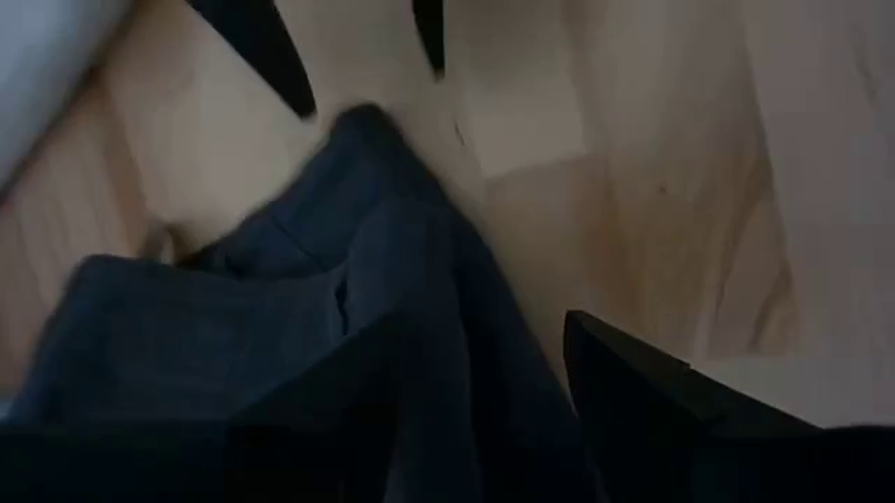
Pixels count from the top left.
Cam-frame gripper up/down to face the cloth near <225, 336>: Down.
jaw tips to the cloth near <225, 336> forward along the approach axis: 3 inches.
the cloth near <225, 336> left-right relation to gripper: Left.
